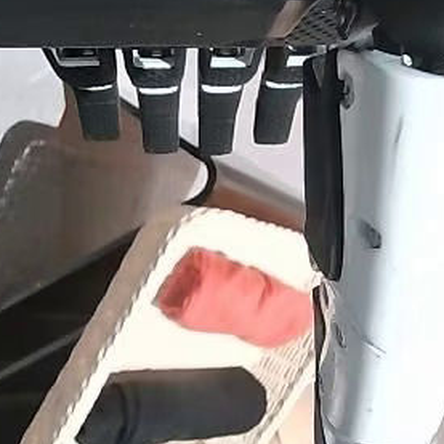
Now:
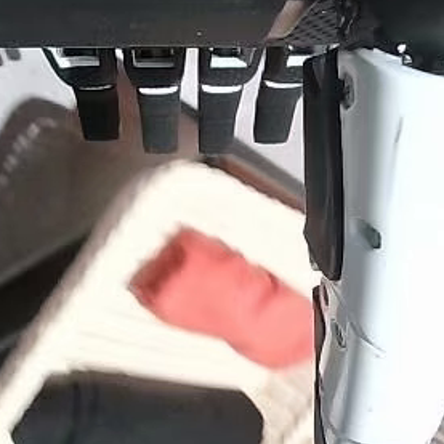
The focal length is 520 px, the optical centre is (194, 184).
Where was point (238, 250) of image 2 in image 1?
[239, 263]
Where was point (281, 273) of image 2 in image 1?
[274, 273]
